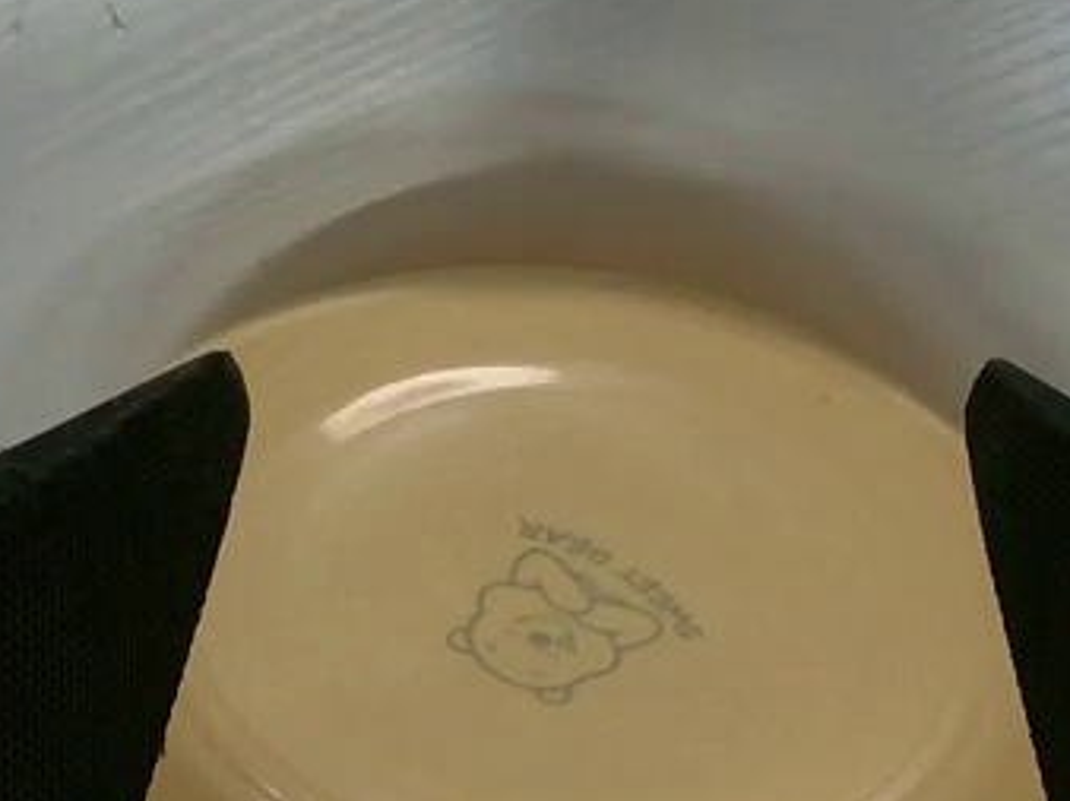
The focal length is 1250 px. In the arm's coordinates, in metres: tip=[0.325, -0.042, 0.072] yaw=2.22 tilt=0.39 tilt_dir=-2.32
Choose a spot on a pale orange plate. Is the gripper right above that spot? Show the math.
Pale orange plate: pixel (599, 672)
Where the gripper would land: (644, 170)
Error right in the image ≈ -0.010 m
Error up in the image ≈ -0.114 m
Image right, in the arm's axes = (cos(yaw), sin(yaw)) = (cos(2.22), sin(2.22)) = (-0.605, 0.797)
Image up, in the arm's axes = (-sin(yaw), cos(yaw)) = (-0.797, -0.605)
Move = error right * image right + error up * image up = -0.010 * (-0.605, 0.797) + (-0.114) * (-0.797, -0.605) = (0.097, 0.061) m
Goal = tip + move = (0.325, -0.042) + (0.097, 0.061) = (0.422, 0.019) m
Length of the move = sqrt(0.097^2 + 0.061^2) = 0.115 m
Lined up (within 0.02 m)? 0.115 >= 0.02, so no
